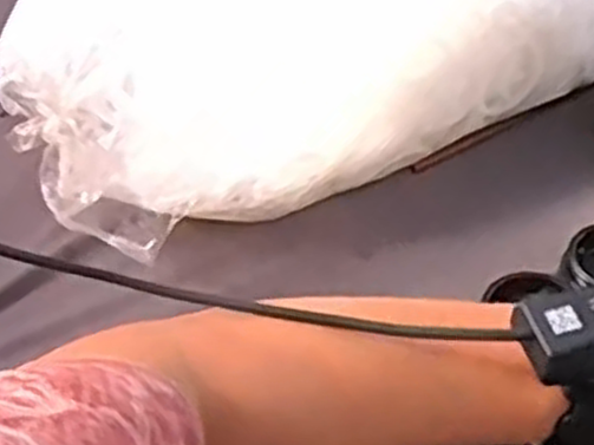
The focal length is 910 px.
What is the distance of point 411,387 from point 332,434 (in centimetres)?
3.8

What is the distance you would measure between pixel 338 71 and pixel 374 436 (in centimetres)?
28.9

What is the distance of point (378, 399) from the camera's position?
367mm

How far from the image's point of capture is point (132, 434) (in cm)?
32.3

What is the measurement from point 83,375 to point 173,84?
1.147 feet

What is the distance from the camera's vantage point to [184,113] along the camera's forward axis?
631 mm

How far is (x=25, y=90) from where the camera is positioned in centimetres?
67.5

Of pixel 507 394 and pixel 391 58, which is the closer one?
pixel 507 394

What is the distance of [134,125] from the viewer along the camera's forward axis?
2.062ft

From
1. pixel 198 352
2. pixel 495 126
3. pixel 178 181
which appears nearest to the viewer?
pixel 198 352

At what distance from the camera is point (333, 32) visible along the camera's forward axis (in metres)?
0.611

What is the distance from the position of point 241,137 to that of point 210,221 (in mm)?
61

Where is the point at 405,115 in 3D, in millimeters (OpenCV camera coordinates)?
(71, -72, 608)

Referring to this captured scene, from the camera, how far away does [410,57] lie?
0.595 metres

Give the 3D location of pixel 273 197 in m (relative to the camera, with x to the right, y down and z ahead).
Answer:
(-0.016, -0.017, 0.606)

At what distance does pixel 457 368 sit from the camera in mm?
365

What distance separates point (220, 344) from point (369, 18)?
31.1 cm

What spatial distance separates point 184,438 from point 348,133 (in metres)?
0.299

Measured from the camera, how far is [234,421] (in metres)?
0.355

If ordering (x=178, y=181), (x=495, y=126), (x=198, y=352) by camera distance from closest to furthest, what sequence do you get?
(x=198, y=352) → (x=178, y=181) → (x=495, y=126)

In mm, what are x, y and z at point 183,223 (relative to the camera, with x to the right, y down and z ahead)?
(-78, 1, 618)

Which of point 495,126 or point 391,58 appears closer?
point 391,58

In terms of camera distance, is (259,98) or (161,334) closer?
(161,334)
